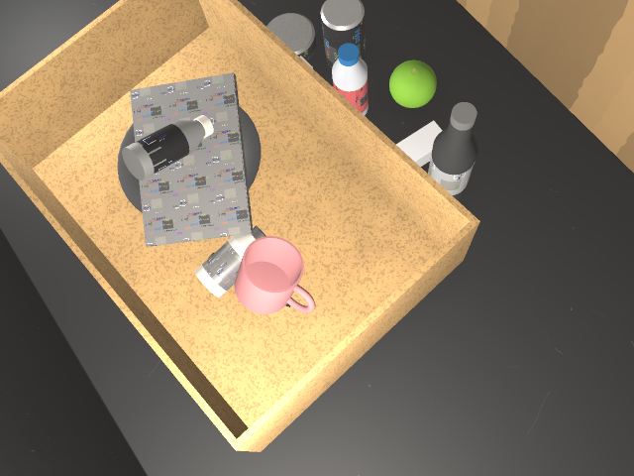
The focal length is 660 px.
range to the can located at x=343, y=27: 978 millimetres
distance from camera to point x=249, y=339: 960 millimetres
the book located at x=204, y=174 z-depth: 951 millimetres
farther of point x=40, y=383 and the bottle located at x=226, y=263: point x=40, y=383
